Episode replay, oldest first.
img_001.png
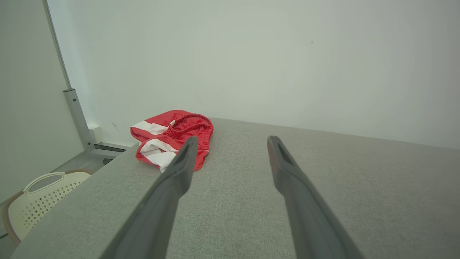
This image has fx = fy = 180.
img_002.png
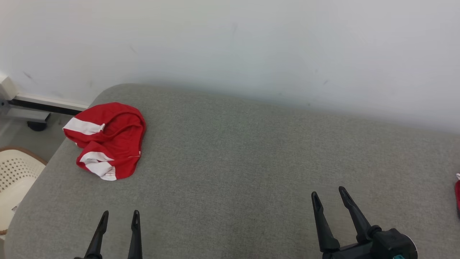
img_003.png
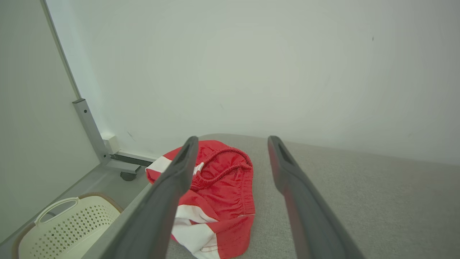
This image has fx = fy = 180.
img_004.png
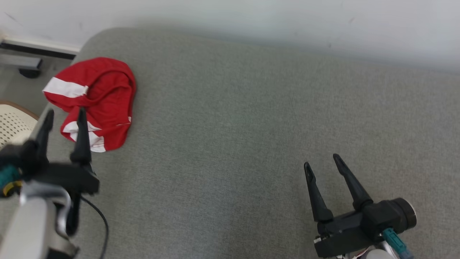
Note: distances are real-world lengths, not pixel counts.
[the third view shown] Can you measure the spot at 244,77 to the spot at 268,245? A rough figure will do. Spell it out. forty-five centimetres
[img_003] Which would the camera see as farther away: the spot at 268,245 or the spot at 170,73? the spot at 170,73
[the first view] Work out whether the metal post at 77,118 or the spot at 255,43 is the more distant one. the metal post at 77,118
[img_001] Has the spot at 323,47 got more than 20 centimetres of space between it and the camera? yes
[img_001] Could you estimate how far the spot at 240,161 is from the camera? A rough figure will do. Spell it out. thirty-five centimetres
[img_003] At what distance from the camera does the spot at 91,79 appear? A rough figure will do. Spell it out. seventy-two centimetres
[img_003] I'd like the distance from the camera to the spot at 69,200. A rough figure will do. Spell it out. fifty-four centimetres
